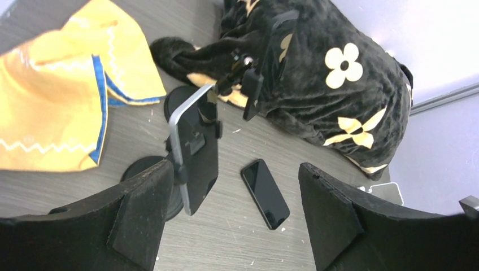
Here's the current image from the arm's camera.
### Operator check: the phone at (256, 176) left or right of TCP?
Right.

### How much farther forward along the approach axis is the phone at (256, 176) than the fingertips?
0.196 m.

